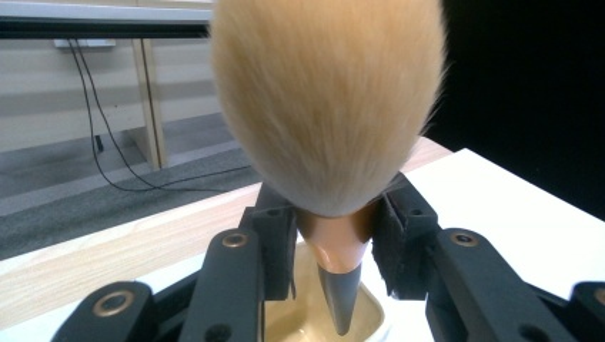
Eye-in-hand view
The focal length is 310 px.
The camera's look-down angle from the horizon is 35°.
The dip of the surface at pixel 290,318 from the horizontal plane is 78°.
